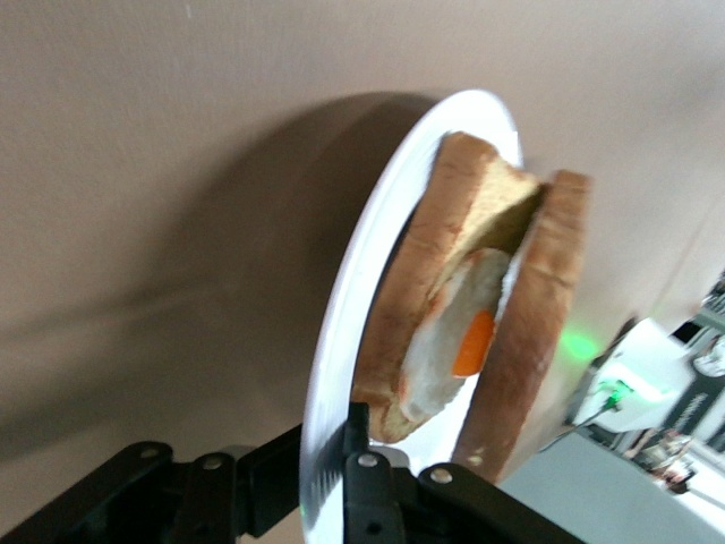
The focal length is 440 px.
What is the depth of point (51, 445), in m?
0.158
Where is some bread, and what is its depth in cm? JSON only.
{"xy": [479, 203], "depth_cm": 15.0}
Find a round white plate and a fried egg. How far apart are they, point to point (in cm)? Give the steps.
Round white plate: at (474, 112), depth ~ 15.8 cm
Fried egg: at (454, 334), depth ~ 17.1 cm
Offset in the image plane ~ 8.2 cm
Depth offset = 17.1 - 15.8 = 1.3 cm
Distance = sqrt(offset in the image plane**2 + depth offset**2) = sqrt(8.2**2 + 1.3**2) = 8.3 cm
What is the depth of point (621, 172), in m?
0.379
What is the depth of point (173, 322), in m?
0.166
